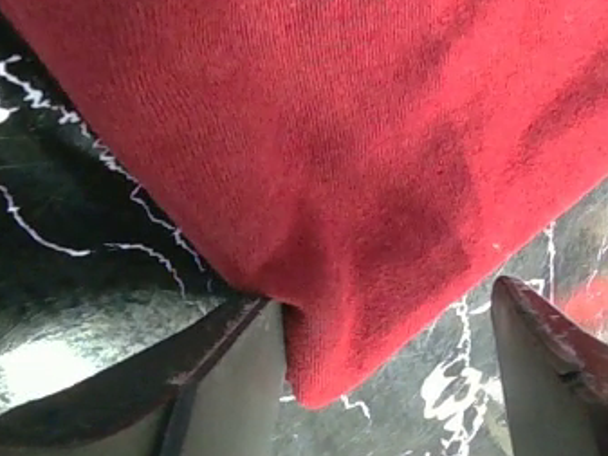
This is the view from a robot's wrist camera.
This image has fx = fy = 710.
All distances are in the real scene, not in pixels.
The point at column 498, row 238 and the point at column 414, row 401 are 8.5 cm apart.
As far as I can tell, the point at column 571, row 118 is 16.3 cm from the camera.
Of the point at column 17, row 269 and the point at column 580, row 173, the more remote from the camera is the point at column 580, row 173.
